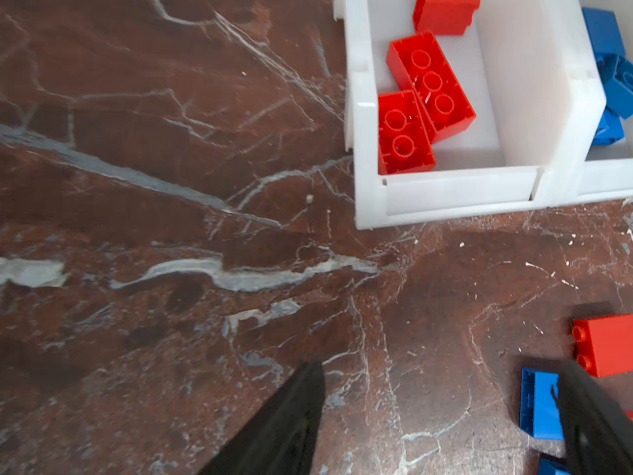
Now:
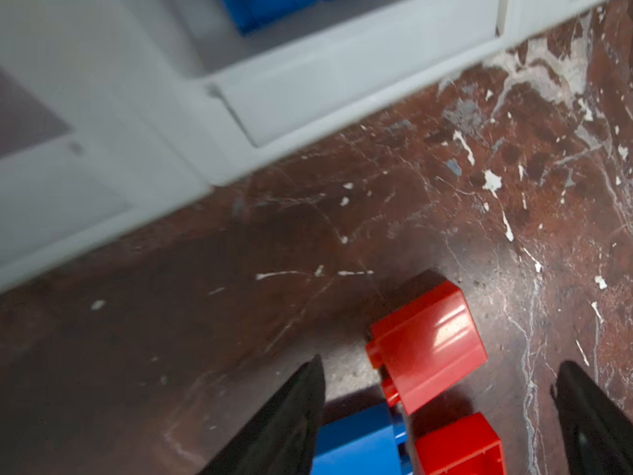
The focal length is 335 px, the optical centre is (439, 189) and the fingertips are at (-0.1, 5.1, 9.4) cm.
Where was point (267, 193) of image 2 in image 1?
[538, 223]
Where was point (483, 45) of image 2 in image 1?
out of view
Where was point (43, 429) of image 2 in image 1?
[426, 294]
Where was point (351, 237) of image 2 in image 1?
[570, 263]
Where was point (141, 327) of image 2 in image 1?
[474, 264]
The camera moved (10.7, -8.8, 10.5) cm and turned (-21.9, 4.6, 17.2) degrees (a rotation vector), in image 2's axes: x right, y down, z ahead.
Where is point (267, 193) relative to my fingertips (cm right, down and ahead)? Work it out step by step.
Match in image 1: (538, 223)
Lens distortion: small
Corrected for the turn = (538, 223) rotated by (21.9, -4.6, -17.2) degrees = (500, 66)
Disparity in x = 500 - 267 = 233 px
Pixels from centre = 500 - 439 = 61 px
Depth = (focal length * move right - pixels from centre * move ahead) / disparity = (335 * 10.7 - 61 * 10.5) / 233 = (3584.5 - 640.5) / 233 = 2944 / 233 = 12.6 cm
Right of the camera = (x - centre x) * depth / focal length = (267 - 439) * 12.6 / 335 = -6.5 cm
Down from the camera = (y - centre y) * depth / focal length = (193 - 189) * 12.6 / 335 = 0.2 cm
From the fingertips = (right, down, depth) - fingertips = (-6.5, 0.2, 12.6) - (-0.1, 5.1, 9.4) = (-6.4, -4.9, 3.2) cm
Between the fingers? no
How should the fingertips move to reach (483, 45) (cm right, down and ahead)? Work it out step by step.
Match in image 1: out of view, so can't triangulate
Depth: about 11.9 cm
Right of the camera: about 1.5 cm
Down from the camera: about -4.8 cm
From the fingertips = (right, down, depth) - fingertips = (1.5, -4.8, 11.9) - (-0.1, 5.1, 9.4) = (1.6, -9.9, 2.5) cm
Between the fingers? no
